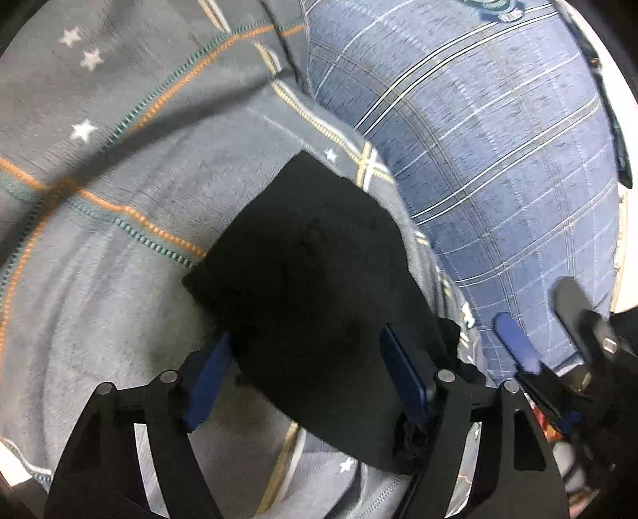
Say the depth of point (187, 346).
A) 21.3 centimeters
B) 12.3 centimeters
B
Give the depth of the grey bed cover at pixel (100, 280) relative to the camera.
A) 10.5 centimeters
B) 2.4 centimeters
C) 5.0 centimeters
A
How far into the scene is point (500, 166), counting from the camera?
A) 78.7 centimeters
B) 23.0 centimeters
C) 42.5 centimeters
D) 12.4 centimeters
B
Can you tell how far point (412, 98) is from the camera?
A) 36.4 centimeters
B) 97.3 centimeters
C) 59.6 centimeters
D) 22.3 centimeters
D
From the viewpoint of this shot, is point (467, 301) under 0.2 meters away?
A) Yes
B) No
B
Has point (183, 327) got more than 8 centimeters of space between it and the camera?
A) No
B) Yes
B
